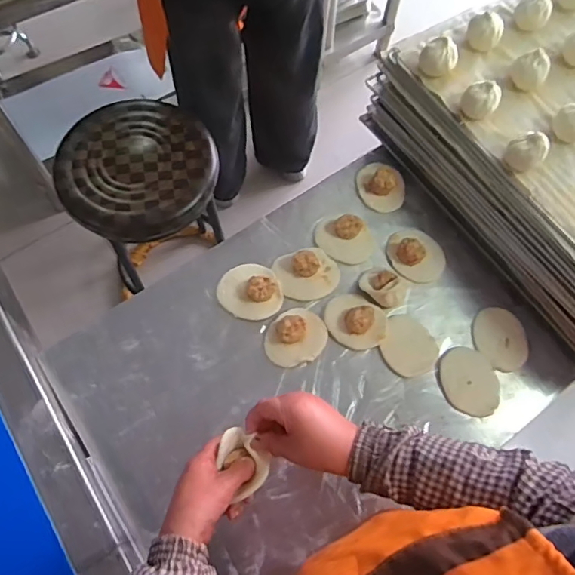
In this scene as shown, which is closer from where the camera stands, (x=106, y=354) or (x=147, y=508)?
(x=147, y=508)

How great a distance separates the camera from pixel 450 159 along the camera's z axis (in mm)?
745

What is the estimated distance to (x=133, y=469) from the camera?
25.61 inches

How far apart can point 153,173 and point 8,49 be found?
4.477ft

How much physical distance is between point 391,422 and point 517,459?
9.39 inches

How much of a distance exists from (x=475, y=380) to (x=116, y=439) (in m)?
0.51

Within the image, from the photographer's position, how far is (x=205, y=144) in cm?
102.0

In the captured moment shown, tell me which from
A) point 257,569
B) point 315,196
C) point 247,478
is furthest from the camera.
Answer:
point 315,196

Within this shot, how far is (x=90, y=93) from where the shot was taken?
168.4 cm

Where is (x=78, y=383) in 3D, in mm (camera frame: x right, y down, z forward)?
(-293, 135, 688)

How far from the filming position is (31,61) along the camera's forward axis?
1917 mm

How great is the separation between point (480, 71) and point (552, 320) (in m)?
0.39

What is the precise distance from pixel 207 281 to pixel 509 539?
21.48 inches

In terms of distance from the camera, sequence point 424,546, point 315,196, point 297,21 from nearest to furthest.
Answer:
1. point 424,546
2. point 315,196
3. point 297,21

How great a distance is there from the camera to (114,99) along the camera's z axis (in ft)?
5.57

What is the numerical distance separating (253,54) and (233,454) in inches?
41.96

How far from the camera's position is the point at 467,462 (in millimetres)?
457

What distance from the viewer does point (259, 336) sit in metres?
0.71

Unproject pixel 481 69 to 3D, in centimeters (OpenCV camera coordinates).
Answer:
(29.6, -33.3, 74.7)

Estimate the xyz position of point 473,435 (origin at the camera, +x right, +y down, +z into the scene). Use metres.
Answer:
(0.252, 0.200, 0.665)

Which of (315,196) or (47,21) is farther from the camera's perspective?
(47,21)

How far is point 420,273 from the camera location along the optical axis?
0.79m

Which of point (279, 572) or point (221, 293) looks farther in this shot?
point (221, 293)
